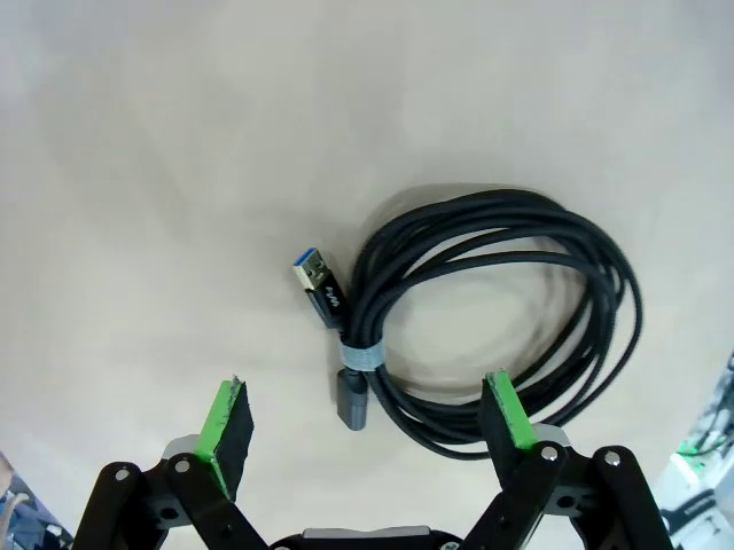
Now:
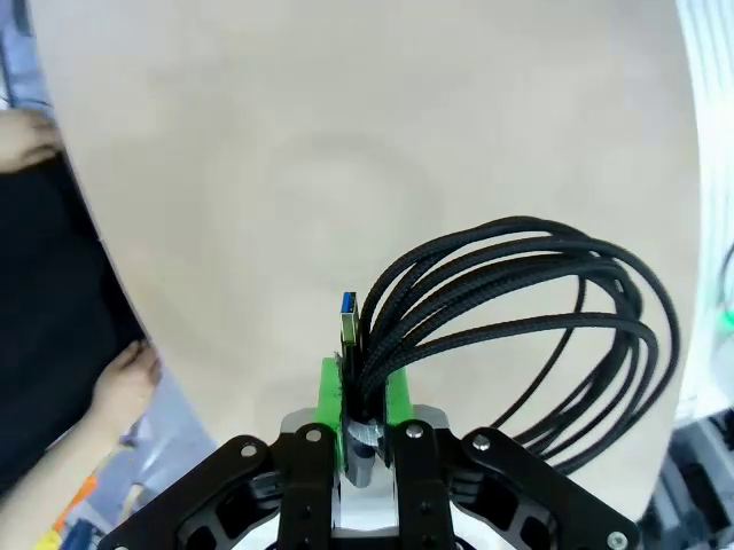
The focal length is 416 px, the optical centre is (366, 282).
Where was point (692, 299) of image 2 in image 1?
[658, 472]
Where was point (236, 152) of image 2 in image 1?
[108, 284]
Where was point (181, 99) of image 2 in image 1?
[19, 161]
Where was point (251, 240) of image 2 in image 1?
[131, 407]
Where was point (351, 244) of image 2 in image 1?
[287, 440]
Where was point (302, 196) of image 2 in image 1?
[217, 373]
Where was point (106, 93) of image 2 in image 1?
out of view
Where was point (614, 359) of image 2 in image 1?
on the gripper
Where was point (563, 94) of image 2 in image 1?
[649, 286]
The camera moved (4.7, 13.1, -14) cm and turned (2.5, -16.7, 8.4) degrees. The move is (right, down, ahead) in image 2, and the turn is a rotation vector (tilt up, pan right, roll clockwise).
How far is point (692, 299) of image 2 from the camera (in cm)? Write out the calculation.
Match in image 1: (658, 472)
Lens distortion: too large to triangulate
Depth by eye ≈ 34.0 cm
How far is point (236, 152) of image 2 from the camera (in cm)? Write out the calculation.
Match in image 1: (108, 284)
Lens distortion: too large to triangulate
Depth by eye ≈ 32.9 cm
